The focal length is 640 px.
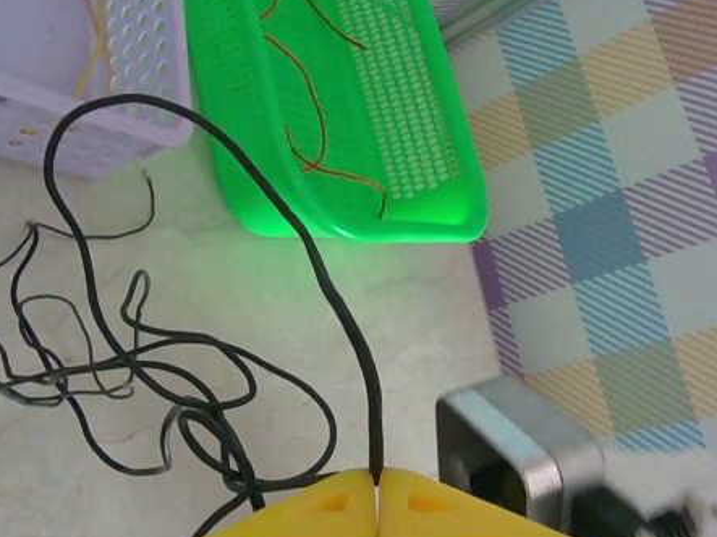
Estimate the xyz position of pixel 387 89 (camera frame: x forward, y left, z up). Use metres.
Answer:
(0.618, -0.029, 0.174)

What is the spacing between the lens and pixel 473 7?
2.700ft

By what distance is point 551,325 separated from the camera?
2.481ft

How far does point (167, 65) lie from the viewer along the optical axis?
361mm

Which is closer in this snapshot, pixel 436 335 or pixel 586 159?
pixel 436 335

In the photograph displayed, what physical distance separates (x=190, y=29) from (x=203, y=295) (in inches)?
7.46

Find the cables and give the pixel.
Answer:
[371, 418]

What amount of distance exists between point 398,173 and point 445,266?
127 mm

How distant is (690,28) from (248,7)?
529 mm

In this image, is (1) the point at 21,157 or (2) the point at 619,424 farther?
(2) the point at 619,424

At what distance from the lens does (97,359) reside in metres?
0.352

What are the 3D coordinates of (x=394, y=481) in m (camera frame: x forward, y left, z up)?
(0.085, -0.005, -0.028)

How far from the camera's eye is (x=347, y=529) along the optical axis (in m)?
0.073

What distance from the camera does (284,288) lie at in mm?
481

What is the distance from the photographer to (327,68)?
614 mm

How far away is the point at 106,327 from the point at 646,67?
0.641 metres

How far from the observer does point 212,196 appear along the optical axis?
454mm

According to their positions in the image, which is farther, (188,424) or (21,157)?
(188,424)
